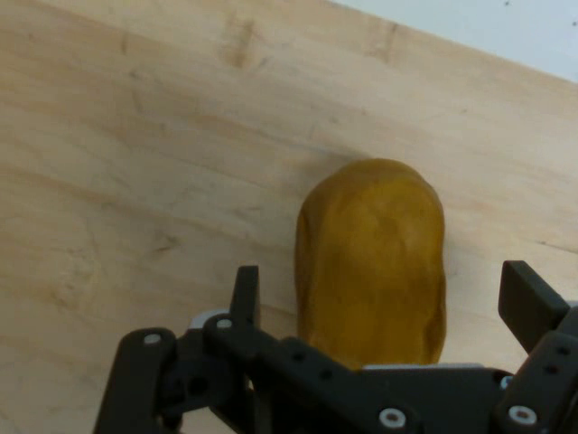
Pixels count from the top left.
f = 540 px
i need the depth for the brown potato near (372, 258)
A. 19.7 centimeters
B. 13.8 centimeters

A

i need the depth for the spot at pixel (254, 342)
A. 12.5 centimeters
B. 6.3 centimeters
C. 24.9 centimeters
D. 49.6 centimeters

A

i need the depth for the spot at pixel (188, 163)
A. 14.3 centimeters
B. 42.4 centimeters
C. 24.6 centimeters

C

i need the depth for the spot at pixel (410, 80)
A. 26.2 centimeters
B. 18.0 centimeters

A

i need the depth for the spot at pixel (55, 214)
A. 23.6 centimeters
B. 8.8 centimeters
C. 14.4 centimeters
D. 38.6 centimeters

A

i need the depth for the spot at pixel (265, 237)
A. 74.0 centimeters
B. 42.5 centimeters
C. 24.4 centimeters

C

